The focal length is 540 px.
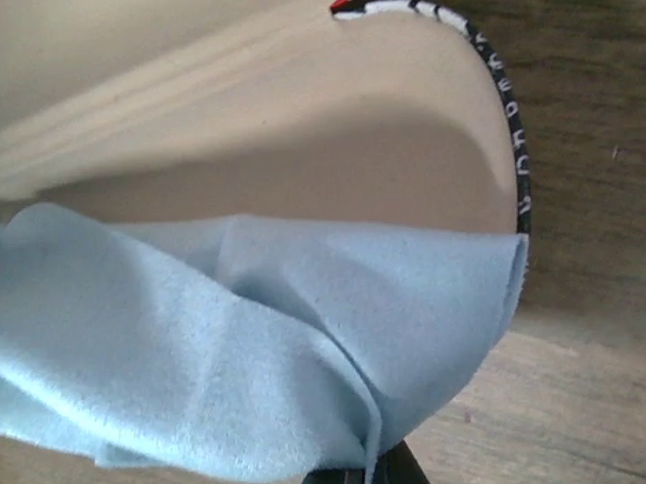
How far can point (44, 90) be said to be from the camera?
12.7 cm

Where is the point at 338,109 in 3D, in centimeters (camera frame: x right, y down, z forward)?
(0.3, -2.5, 10.4)

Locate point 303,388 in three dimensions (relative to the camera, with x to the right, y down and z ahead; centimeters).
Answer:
(-0.3, 2.5, 9.1)

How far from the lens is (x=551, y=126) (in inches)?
3.76

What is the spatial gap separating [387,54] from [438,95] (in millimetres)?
12

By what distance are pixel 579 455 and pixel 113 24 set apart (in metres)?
0.138

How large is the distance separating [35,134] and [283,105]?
0.065 meters

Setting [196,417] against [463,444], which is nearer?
[196,417]

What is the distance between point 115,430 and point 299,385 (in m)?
0.048

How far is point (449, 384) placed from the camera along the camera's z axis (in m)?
0.094

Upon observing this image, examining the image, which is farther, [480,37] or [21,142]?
[21,142]

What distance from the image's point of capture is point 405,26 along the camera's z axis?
0.313 ft

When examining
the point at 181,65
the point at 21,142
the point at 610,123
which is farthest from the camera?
the point at 21,142

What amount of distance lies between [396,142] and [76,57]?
0.074 m

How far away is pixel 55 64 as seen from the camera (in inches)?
4.90

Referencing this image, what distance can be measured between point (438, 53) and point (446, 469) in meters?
0.097

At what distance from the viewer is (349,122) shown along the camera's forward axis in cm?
10.4

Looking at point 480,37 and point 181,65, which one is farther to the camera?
point 181,65

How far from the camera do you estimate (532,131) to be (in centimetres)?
9.7

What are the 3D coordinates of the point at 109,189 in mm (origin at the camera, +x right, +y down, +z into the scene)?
(-50, -12, 130)

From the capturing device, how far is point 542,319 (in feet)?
0.355

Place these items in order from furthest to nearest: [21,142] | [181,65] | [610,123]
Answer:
[21,142], [181,65], [610,123]

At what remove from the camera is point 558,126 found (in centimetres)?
9.5
